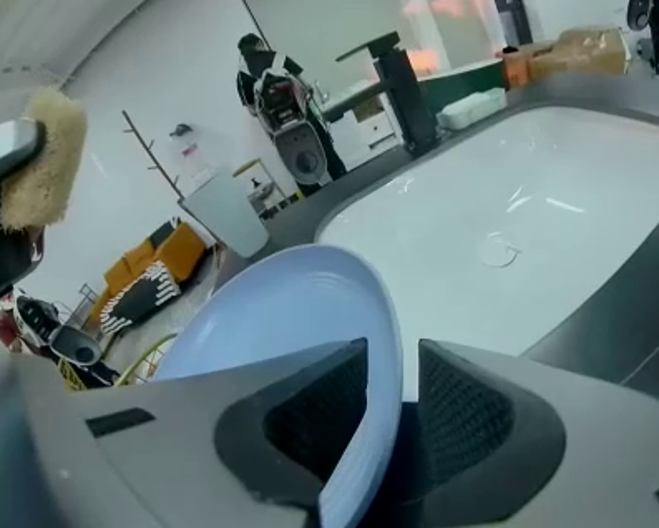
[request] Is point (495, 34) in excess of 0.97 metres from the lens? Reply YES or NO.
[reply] YES
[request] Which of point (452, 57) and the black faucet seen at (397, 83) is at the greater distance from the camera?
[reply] Point (452, 57)
